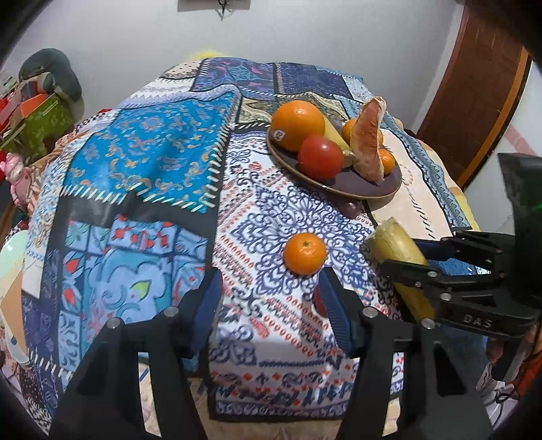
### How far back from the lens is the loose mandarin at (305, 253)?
15cm.

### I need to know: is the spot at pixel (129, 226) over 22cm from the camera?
Nope.

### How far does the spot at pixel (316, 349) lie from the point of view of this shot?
12cm.

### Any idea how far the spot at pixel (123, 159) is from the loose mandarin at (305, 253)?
22cm.

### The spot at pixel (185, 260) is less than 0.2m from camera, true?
Yep.

